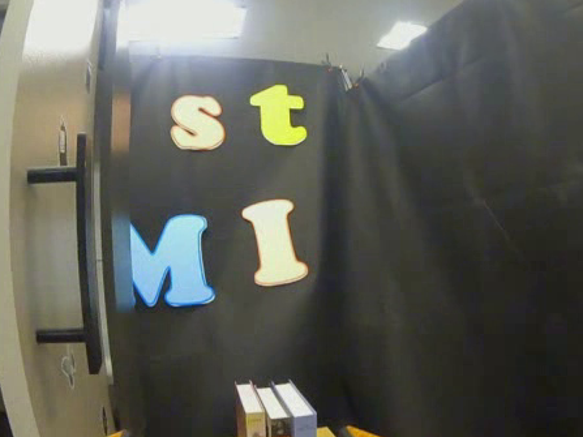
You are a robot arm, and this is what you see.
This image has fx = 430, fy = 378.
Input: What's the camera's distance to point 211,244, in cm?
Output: 127.1 cm
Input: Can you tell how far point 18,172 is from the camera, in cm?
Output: 17.7 cm
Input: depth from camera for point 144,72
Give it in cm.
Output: 137.4 cm
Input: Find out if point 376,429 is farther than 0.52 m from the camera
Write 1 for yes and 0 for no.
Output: 1
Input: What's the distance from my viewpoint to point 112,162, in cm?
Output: 51.9 cm
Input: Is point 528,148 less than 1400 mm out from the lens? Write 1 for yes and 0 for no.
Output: 1
